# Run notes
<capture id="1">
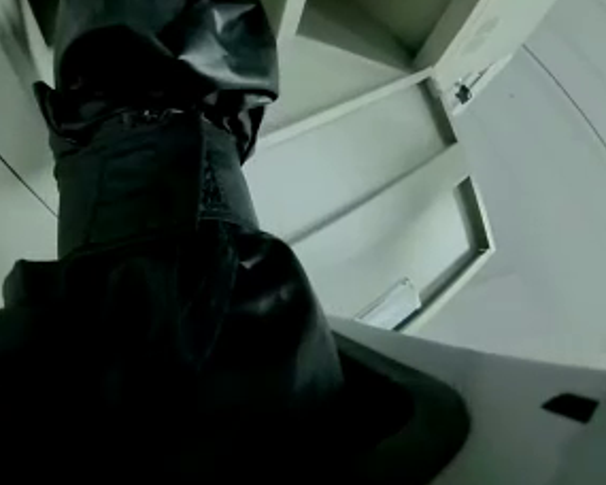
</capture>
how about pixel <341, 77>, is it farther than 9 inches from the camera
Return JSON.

{"estimate": true}

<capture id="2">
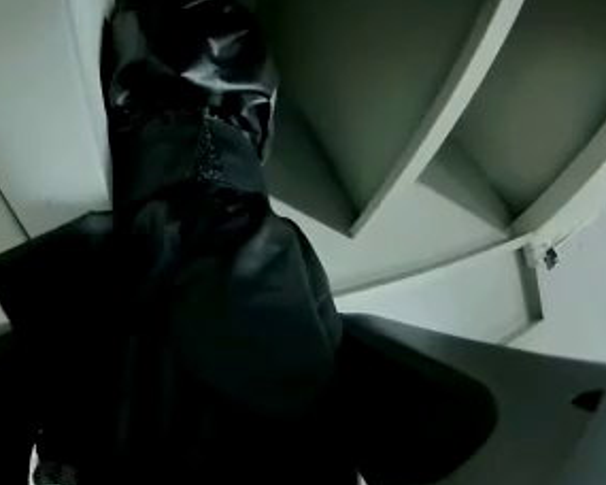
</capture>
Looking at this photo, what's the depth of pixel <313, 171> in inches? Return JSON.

{"estimate_in": 12.8}

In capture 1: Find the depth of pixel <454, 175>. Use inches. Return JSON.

{"estimate_in": 15.9}

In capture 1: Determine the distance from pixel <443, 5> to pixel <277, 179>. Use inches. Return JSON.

{"estimate_in": 11.1}

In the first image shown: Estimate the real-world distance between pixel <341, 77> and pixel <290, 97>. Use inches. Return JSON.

{"estimate_in": 2.9}

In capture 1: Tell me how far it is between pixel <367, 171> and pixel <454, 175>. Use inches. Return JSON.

{"estimate_in": 5.4}

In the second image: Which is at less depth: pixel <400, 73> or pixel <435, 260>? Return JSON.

{"estimate": "pixel <400, 73>"}

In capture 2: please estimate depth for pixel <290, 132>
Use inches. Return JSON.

{"estimate_in": 13.8}

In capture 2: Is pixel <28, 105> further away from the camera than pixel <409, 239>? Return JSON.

{"estimate": false}

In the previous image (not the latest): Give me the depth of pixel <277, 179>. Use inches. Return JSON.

{"estimate_in": 11.6}

